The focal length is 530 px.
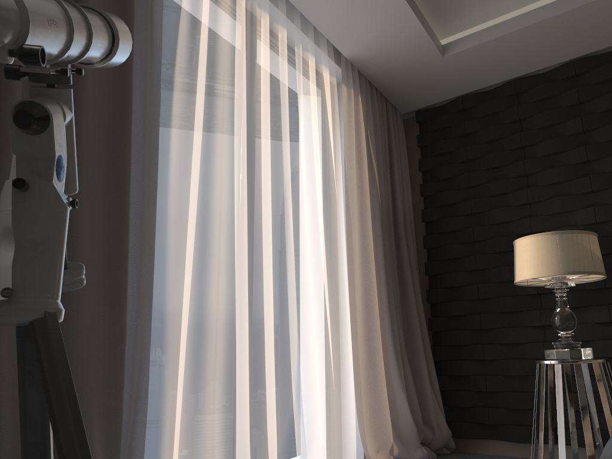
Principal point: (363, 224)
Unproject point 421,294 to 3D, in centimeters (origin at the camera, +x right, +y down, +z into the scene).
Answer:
(41, 50, 374)

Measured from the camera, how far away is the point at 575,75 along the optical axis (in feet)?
11.3

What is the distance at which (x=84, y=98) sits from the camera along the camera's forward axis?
1.48m

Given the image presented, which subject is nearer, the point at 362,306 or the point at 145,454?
the point at 145,454

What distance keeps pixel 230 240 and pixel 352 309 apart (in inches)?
42.6

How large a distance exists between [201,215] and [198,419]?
76 centimetres

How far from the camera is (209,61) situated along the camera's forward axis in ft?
7.29

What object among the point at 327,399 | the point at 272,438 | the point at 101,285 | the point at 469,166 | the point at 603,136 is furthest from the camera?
the point at 469,166

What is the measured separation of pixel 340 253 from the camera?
9.85ft

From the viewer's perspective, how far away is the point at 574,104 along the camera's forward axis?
11.2 feet

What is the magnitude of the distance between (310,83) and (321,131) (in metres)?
0.28

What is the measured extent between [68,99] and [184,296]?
1.12 m

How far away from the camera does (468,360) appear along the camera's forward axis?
3.55 metres

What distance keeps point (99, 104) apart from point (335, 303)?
169cm

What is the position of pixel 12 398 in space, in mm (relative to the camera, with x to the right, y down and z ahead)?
(-787, 391, 1176)

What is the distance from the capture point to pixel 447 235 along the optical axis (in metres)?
3.80

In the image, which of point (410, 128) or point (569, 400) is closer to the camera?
point (569, 400)

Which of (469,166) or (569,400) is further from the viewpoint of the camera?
(469,166)

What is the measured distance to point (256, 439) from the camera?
84.4 inches

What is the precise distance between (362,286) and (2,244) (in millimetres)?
2483

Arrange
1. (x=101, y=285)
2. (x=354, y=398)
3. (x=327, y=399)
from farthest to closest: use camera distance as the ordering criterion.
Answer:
(x=354, y=398) → (x=327, y=399) → (x=101, y=285)

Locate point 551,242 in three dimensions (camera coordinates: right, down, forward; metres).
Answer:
(0.94, 0.09, 2.65)

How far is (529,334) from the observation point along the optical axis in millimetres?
3331
